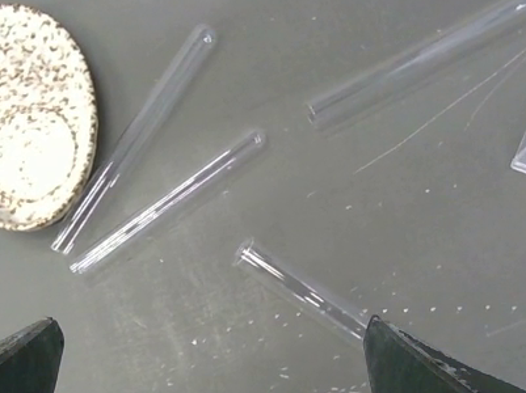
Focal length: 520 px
To close the gap between the test tube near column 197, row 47 and the round speckled disc by moving only the test tube, which way should the arm slide it in the image, right or left?
Answer: Left.
Using only one horizontal arrow key, which one, right or left, walks a crosshair from the round speckled disc onto the test tube?
Answer: Right.
